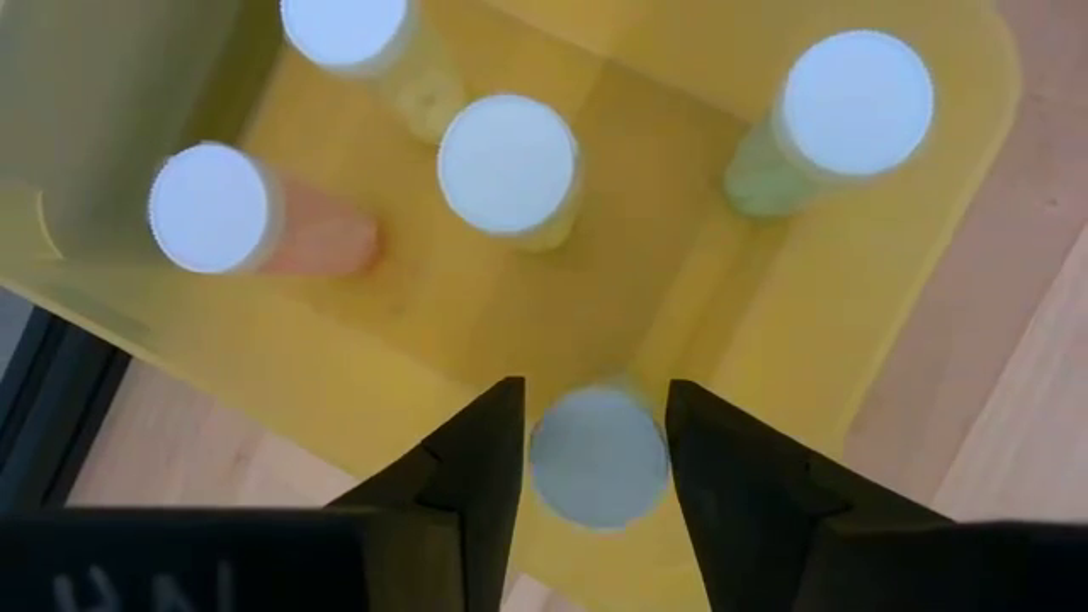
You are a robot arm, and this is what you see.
Camera-relative depth: does the yellow bin at column 689, row 291 move closer or farther to get to the narrow white-capped bottle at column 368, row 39?
Closer

would the round white cap at column 599, row 453 travel farther from the camera or closer to it on its way to the yellow bin at column 689, row 291?
Farther

Does the round white cap at column 599, row 453 stay within the width that fits between gripper fingers opened to 10 millimeters? Yes or no?
No

To end up at the yellow bin at column 689, row 291, should the narrow white-capped bottle be nudged left or right?
Right

To land on the narrow white-capped bottle, should the yellow bin at column 689, row 291 move up or down on screen?
Up

The round white cap at column 599, row 453 is the destination. Which way should the narrow white-capped bottle be pushed: left or right?
Right

